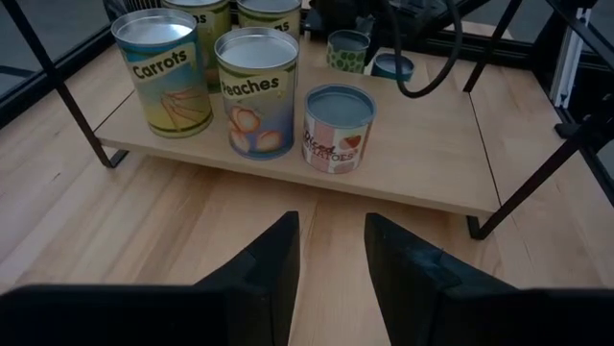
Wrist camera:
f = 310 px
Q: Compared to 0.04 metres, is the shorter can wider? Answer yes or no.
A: yes
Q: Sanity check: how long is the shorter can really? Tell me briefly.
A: End to end, the shorter can spans about 0.082 metres.
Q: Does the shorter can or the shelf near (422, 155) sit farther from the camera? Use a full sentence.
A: Of the shorter can and the shelf, the more distant from the viewpoint is the shelf.
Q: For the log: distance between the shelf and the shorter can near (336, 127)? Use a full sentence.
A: The distance separating the shelf and the shorter can is roughly 0.123 metres.
